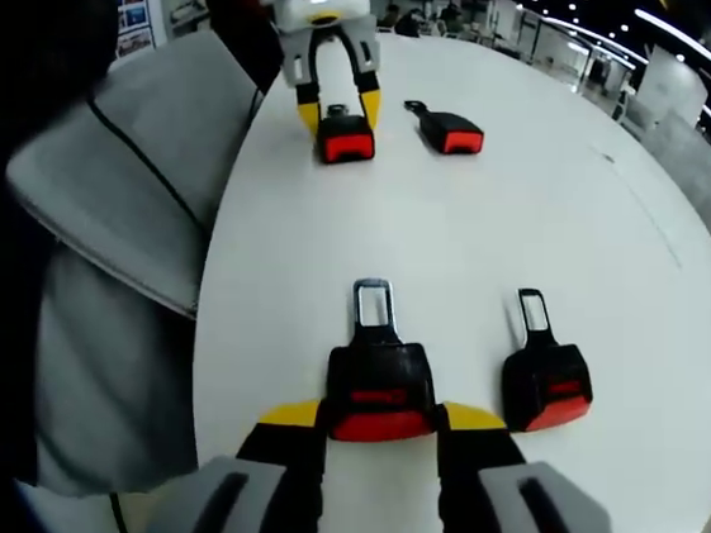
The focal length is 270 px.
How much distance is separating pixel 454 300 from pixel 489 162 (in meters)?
0.18

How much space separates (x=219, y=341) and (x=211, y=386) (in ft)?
0.10

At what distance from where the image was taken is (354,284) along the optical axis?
0.523 ft

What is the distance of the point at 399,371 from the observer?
0.373ft

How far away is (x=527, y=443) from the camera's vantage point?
0.342 ft

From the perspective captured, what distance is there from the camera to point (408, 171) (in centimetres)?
23.5

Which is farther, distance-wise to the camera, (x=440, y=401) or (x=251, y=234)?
(x=251, y=234)

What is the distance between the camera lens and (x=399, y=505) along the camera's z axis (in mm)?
94

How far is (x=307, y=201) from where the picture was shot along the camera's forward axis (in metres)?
0.22

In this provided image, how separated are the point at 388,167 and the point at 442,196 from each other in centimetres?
6.0

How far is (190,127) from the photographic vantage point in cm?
23.4

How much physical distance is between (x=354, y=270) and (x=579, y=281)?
0.18 metres

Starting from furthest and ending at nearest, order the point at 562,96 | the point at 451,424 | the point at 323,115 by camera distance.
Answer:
the point at 562,96, the point at 323,115, the point at 451,424

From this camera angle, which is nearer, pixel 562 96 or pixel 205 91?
pixel 205 91

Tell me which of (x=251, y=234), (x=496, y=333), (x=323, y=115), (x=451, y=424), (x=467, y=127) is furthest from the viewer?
(x=323, y=115)

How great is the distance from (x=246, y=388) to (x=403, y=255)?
132 mm

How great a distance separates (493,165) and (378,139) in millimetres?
128

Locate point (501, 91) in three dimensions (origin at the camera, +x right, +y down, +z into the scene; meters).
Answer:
(0.306, -0.389, 0.427)

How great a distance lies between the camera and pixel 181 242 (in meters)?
0.19

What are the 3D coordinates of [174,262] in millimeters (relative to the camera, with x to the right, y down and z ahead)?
(-141, -6, 175)

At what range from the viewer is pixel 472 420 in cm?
7.9

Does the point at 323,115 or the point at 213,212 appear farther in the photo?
the point at 323,115

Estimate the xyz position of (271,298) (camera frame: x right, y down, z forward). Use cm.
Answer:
(-5.4, 2.0, 16.7)
